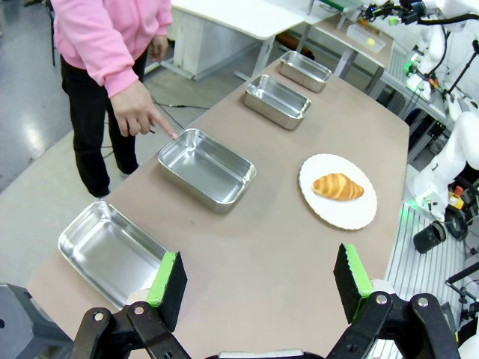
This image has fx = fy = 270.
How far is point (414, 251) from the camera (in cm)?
77.6
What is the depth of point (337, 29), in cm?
152.9
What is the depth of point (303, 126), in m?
0.778
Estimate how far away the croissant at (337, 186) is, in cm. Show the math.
True span: about 6.4 cm
Opposite edges: (337, 173), (337, 200)
Apparent span = 200 - 173 = 27 px
Distance = focal length * true span / apparent span = 270 * 6.4 / 27 = 64.0 cm
